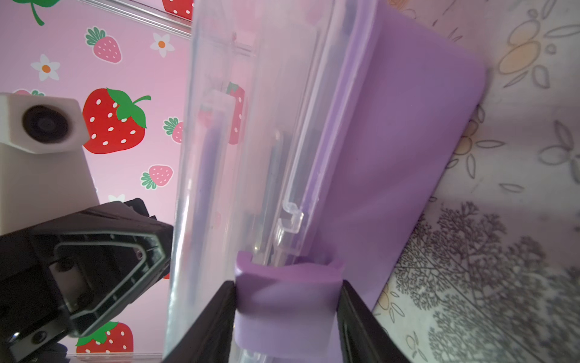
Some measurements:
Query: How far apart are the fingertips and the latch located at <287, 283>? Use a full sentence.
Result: From the fingertips, the distance to the latch located at <287, 283> comes to 0.5 in.
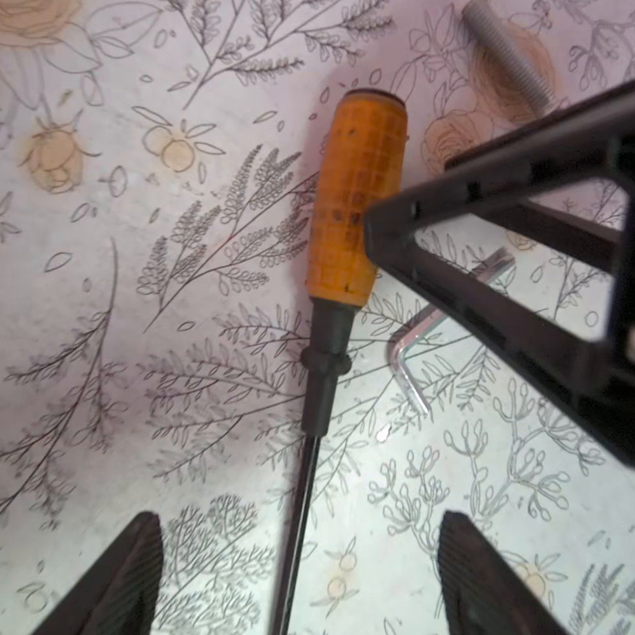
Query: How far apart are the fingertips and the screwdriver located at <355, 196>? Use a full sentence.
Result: From the fingertips, the distance to the screwdriver located at <355, 196> comes to 3.5 in.
